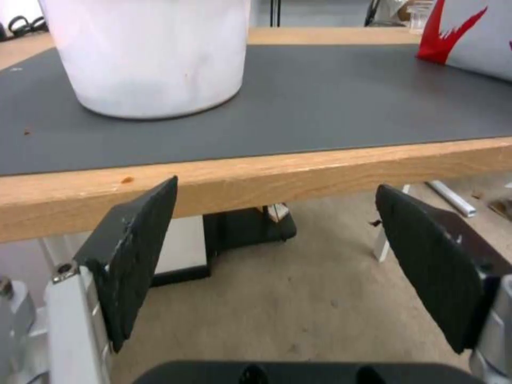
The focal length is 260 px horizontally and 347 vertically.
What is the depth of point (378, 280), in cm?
114.1
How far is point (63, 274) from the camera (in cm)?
7.4
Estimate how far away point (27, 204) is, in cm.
17.7
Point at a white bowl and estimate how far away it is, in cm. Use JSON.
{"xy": [146, 53], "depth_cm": 22.1}
